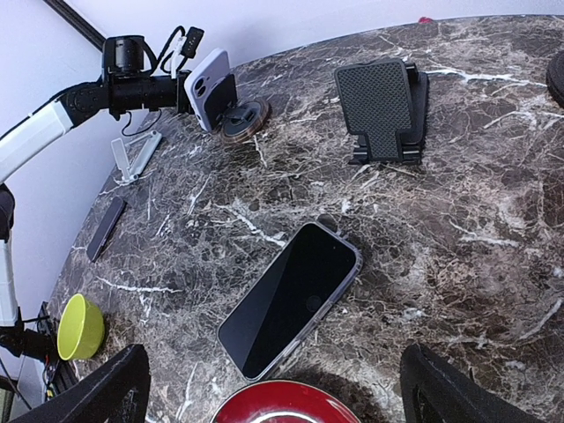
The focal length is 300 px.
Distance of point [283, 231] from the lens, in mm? 310mm
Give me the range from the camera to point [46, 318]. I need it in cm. 56.2cm
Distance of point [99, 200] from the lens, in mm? 707mm
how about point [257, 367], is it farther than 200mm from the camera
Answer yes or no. yes
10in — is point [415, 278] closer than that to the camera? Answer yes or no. yes
